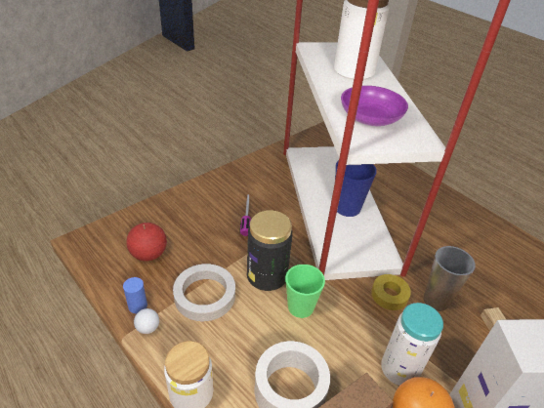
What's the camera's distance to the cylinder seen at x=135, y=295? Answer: 75.6cm
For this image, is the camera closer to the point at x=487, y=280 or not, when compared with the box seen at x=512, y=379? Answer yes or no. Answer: no
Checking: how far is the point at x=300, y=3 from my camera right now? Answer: 91.7cm
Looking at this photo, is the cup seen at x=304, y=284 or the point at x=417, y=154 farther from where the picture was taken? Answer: the cup seen at x=304, y=284
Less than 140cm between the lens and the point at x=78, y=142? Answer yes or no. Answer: no
